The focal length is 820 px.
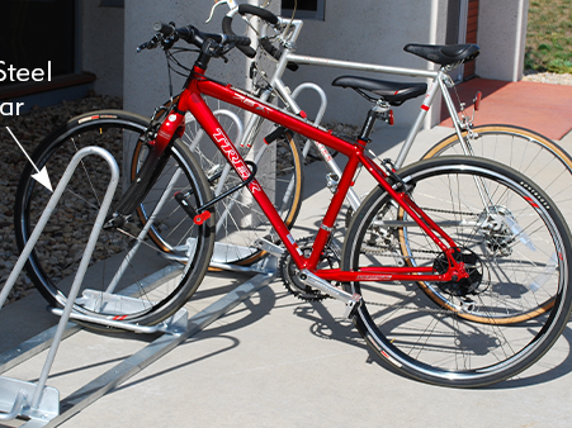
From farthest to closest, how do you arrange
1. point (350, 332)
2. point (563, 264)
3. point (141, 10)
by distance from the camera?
1. point (141, 10)
2. point (350, 332)
3. point (563, 264)

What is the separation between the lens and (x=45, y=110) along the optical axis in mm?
7763

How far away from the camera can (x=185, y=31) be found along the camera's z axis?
10.5 ft

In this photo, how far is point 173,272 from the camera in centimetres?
416

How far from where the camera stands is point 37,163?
11.3 ft

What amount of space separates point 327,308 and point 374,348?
70 centimetres

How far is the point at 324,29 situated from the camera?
8.61 m

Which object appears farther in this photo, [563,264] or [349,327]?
[349,327]

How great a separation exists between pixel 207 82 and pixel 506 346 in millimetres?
1720

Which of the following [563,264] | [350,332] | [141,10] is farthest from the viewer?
[141,10]

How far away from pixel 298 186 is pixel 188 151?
1099 mm

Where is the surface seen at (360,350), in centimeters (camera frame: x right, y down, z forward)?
(32, 59, 355)

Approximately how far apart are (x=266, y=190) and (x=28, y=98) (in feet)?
11.9

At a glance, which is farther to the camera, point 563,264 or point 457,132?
point 457,132

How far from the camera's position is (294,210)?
14.4 feet

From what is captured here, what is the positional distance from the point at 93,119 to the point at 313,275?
114 centimetres

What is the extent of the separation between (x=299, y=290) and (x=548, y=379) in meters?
1.07

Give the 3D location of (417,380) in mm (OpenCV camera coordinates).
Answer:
(521, 659, 3273)

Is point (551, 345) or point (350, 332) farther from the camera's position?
point (350, 332)

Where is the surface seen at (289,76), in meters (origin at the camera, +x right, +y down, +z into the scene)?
(0.04, -1.51, 9.02)

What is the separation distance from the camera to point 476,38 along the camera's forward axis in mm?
11535

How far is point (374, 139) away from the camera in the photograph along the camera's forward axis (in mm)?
7683

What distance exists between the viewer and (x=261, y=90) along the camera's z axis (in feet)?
13.3
